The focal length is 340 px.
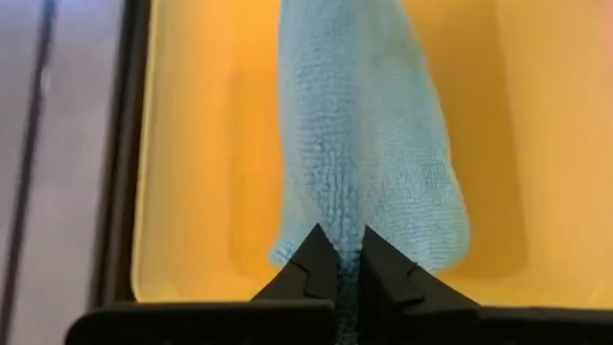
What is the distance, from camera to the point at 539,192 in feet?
0.566

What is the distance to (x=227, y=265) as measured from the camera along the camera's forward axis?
207mm

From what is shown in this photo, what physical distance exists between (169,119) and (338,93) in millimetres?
168

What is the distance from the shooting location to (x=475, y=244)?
0.175m

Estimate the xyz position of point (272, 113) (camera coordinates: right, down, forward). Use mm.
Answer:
(-22, -38, 220)

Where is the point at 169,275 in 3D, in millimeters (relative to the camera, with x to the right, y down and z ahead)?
(-86, 65, 214)

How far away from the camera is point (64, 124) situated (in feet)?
4.512

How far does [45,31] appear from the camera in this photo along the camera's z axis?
4.952ft

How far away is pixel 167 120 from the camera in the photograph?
23.8cm

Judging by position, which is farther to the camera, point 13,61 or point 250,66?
point 13,61

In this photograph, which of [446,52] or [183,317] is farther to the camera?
[446,52]

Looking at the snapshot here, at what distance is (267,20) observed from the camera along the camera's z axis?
0.775ft

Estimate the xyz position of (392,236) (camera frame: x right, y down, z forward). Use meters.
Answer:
(0.030, 0.022, 0.116)

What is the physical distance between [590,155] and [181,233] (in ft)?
0.778

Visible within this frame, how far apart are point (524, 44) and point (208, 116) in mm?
198

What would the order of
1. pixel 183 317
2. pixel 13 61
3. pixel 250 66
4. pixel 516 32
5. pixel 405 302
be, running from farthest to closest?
1. pixel 13 61
2. pixel 250 66
3. pixel 516 32
4. pixel 405 302
5. pixel 183 317

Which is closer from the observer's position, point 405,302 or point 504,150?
point 405,302

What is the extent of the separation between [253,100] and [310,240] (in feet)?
0.515

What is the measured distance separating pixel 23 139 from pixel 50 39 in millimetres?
454

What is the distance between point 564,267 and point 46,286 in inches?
61.67

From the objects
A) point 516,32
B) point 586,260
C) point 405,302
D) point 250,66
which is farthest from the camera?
point 250,66

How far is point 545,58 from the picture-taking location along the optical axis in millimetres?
185

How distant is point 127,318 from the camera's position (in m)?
0.034
